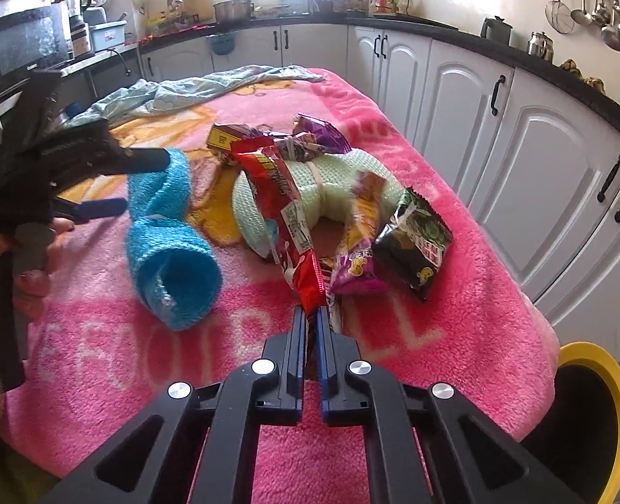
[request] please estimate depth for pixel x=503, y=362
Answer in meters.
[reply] ~0.123 m
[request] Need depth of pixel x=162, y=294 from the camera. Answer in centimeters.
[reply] ~11.6 cm
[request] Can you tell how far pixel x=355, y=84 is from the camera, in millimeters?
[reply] ~1405 mm
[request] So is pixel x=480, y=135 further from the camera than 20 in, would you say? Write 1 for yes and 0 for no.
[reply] 1
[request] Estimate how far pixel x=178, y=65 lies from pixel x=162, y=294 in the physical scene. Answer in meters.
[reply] ~1.682 m
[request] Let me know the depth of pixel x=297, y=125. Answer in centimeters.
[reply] ~20.7 cm
